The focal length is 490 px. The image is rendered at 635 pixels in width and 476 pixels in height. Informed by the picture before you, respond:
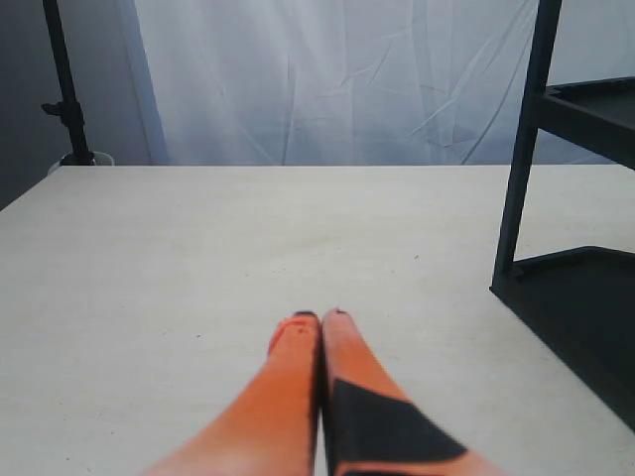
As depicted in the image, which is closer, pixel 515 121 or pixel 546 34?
pixel 546 34

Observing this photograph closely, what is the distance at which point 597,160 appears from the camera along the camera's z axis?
2.668 feet

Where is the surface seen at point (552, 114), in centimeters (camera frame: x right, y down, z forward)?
(16.3, -7.0, 34.0)

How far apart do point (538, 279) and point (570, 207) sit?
19.2 centimetres

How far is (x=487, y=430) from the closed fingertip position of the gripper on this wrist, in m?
0.256

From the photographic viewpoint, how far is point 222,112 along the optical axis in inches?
32.52

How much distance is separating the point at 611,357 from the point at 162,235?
1.465 feet

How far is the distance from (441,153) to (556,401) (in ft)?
1.820

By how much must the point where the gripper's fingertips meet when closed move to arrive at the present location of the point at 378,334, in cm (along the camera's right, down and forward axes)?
(5.0, 6.6, 28.4)

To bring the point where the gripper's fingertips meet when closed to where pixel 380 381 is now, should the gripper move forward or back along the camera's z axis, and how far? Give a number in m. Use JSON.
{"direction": "back", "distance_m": 0.036}

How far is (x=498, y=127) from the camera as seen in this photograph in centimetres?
81.1

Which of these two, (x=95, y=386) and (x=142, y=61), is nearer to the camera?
(x=95, y=386)

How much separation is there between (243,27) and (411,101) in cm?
29.3

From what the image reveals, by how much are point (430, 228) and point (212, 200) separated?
279mm

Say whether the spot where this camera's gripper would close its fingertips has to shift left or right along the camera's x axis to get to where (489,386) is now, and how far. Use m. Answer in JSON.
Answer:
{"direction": "right", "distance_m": 0.124}

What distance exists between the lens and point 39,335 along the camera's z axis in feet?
1.368

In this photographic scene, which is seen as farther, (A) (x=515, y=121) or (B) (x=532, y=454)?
(A) (x=515, y=121)

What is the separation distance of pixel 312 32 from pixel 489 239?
0.439 metres

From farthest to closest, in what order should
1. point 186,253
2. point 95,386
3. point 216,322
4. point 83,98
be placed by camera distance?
1. point 83,98
2. point 186,253
3. point 216,322
4. point 95,386

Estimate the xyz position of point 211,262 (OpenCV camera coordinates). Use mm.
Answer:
(-108, 48, 508)

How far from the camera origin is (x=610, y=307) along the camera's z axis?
1.321ft

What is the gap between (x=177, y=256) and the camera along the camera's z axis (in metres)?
0.521

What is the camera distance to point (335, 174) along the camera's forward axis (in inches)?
27.69

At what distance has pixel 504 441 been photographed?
315mm

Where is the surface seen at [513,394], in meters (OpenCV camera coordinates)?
(0.140, 0.126, 0.348)

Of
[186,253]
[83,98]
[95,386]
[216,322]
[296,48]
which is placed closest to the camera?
[95,386]

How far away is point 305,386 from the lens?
8.3 centimetres
